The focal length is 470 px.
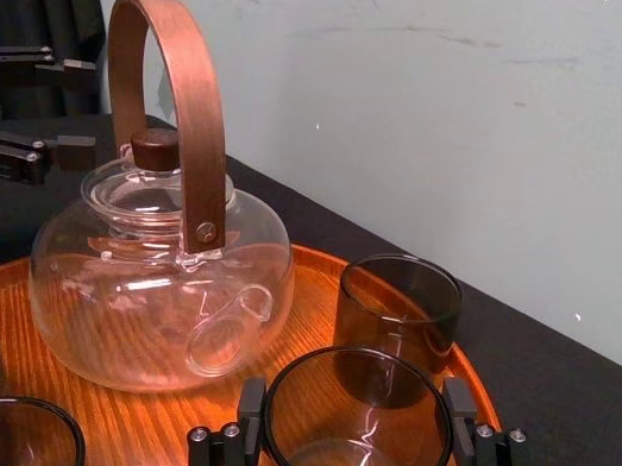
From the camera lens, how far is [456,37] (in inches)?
13.92

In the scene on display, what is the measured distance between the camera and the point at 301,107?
1.681 ft

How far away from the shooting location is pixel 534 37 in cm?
30.9

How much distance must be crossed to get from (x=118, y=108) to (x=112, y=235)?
0.096 metres

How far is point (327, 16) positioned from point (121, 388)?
0.372 metres

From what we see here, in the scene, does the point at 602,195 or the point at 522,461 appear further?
the point at 602,195

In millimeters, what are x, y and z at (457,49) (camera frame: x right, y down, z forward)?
(111, -140, 355)

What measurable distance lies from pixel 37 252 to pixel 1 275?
10.0 centimetres

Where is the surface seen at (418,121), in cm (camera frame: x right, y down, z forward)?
(9.2, -9.5, 39.9)

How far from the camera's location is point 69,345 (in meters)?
0.234

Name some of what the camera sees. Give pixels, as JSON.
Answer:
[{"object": "glass", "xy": [357, 395]}]

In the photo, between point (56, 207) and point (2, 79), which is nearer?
point (2, 79)

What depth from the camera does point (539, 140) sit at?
12.71 inches

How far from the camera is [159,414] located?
23.9 cm

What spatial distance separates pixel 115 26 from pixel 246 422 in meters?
0.209

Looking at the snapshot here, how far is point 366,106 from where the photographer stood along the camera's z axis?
440 mm

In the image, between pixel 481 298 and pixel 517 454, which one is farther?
pixel 481 298

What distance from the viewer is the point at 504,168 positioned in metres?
0.348
